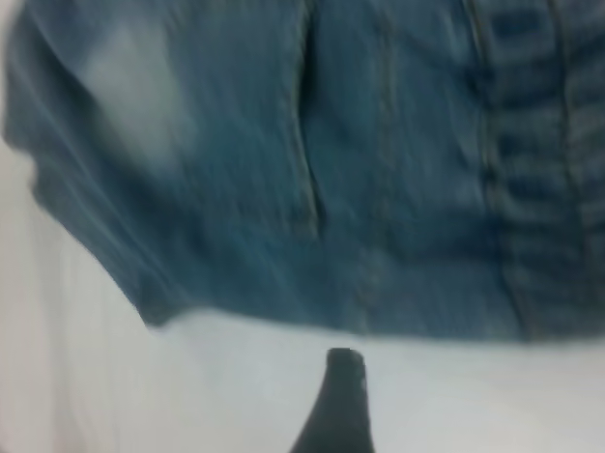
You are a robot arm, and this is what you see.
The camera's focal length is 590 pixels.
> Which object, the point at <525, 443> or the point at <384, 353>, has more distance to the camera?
point at <384, 353>
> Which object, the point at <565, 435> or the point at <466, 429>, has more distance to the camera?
point at <466, 429>
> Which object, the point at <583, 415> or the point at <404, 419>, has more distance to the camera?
point at <404, 419>
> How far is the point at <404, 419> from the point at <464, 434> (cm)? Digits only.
3.3
